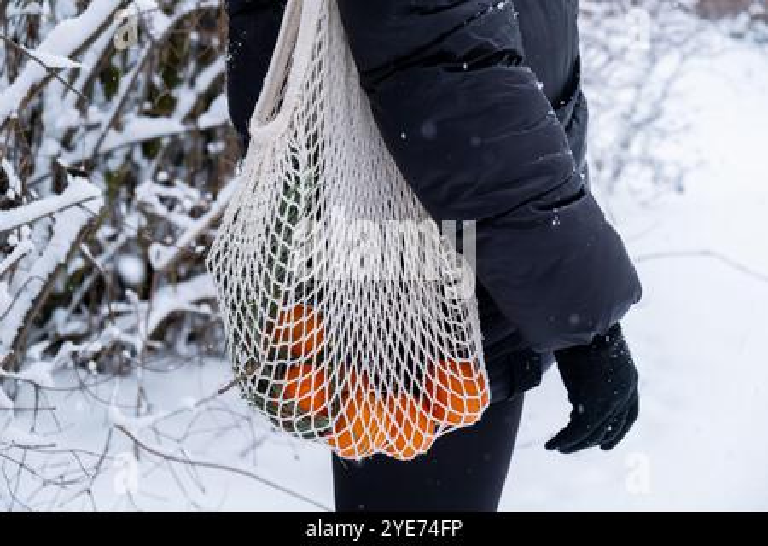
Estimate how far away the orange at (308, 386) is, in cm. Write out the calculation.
Edges: (306, 364), (306, 413)
True size ≈ 5.9 cm
Size in the image = 413 - 364 = 49 px
Focal length ≈ 1030 px
Distance from the camera = focal length * true size / size in the image = 1030 * 5.9 / 49 = 124.0 cm
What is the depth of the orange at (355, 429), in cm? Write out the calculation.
Edges: (356, 394), (356, 459)
True size ≈ 7.8 cm
Size in the image = 459 - 394 = 65 px
Distance from the camera = focal length * true size / size in the image = 1030 * 7.8 / 65 = 123.6 cm
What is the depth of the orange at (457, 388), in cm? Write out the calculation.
Edges: (452, 359), (452, 427)
True size ≈ 8.4 cm
Size in the image = 427 - 359 = 68 px
Distance from the camera = focal length * true size / size in the image = 1030 * 8.4 / 68 = 127.2 cm
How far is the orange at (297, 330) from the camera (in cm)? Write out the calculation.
Edges: (271, 335), (324, 335)
True size ≈ 6.4 cm
Size in the image = 324 - 271 = 53 px
Distance from the camera = focal length * true size / size in the image = 1030 * 6.4 / 53 = 124.4 cm
